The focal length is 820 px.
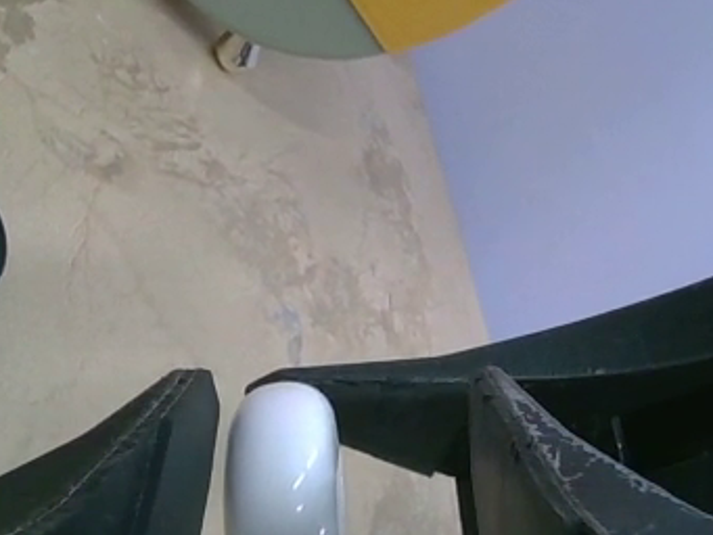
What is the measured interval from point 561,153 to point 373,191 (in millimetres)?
237

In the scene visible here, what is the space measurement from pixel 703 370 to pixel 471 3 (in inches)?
11.27

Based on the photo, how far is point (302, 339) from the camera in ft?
1.524

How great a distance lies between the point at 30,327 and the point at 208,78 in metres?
0.208

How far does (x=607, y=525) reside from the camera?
8.0 centimetres

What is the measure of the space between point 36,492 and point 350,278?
1.489 ft

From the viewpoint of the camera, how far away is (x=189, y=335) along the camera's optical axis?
377mm

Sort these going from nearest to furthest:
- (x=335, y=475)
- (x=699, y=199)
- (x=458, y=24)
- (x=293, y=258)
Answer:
1. (x=335, y=475)
2. (x=458, y=24)
3. (x=293, y=258)
4. (x=699, y=199)

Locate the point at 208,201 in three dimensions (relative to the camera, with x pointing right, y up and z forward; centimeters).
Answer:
(-7.6, 3.4, 42.1)

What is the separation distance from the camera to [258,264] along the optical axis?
17.58 inches

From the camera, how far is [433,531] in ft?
1.757

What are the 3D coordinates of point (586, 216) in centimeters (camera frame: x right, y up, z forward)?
(21.4, 4.8, 74.9)

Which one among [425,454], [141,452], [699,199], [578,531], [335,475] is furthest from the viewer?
[699,199]

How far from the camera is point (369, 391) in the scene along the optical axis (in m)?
0.177

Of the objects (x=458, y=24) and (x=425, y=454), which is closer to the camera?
(x=425, y=454)

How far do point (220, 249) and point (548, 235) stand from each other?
42.8cm

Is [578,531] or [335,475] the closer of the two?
[578,531]

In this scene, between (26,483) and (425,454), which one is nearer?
(26,483)

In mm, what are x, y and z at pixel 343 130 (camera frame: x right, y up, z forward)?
(-9, 103, 609)

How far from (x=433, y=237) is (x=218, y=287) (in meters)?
0.336

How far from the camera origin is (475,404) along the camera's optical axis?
13.7 centimetres

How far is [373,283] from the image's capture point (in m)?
0.570

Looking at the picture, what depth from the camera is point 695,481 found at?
0.182 meters
